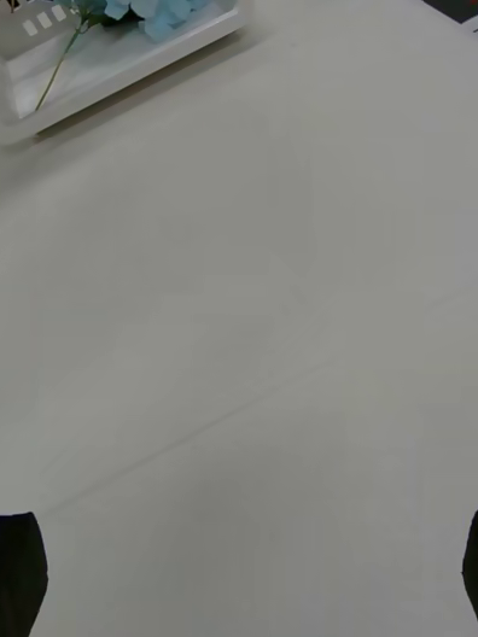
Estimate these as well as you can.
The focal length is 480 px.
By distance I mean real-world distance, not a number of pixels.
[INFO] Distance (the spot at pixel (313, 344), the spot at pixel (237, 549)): 15.5 cm
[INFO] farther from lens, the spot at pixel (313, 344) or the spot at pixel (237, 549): the spot at pixel (313, 344)
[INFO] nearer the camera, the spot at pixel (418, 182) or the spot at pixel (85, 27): the spot at pixel (418, 182)
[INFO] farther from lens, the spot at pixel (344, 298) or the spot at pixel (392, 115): the spot at pixel (392, 115)
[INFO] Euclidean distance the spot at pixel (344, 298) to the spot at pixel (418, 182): 13.4 cm
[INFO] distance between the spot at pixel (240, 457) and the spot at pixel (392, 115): 36.1 cm
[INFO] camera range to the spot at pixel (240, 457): 34.8 cm
